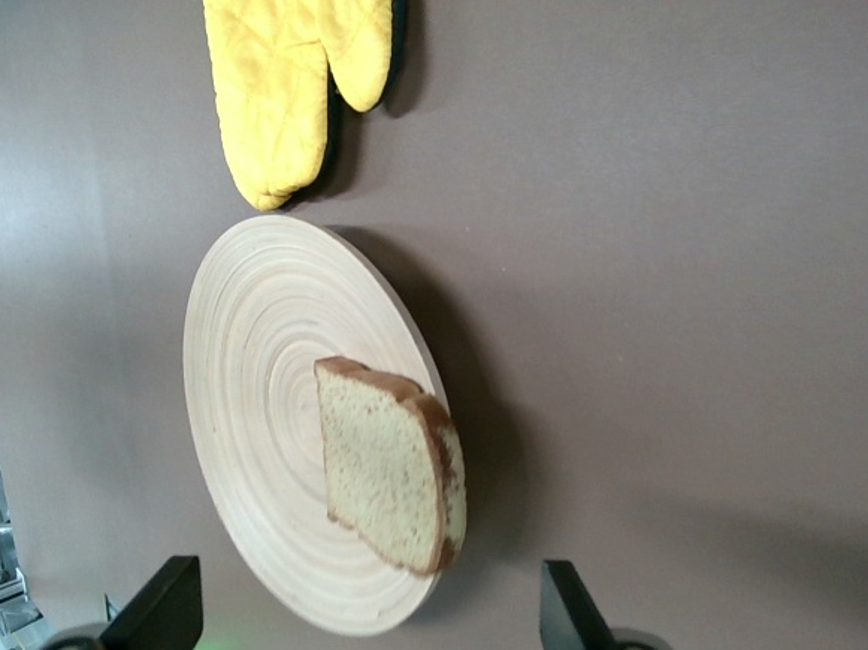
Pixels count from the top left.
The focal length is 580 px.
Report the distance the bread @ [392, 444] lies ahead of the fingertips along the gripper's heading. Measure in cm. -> 15.4cm along the approach axis.
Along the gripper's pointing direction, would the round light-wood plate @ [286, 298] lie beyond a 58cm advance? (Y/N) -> N
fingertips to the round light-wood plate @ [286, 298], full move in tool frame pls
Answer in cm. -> Using the gripper's own axes, the move from the fingertips to the round light-wood plate @ [286, 298] is 8.0cm to the left, 7.5cm up and 26.7cm forward.
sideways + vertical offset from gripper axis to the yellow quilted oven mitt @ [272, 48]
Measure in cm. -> The alignment correction needed for the yellow quilted oven mitt @ [272, 48] in the tool frame is 7.6cm to the left and 23.2cm up.
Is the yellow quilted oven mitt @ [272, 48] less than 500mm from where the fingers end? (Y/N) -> Y
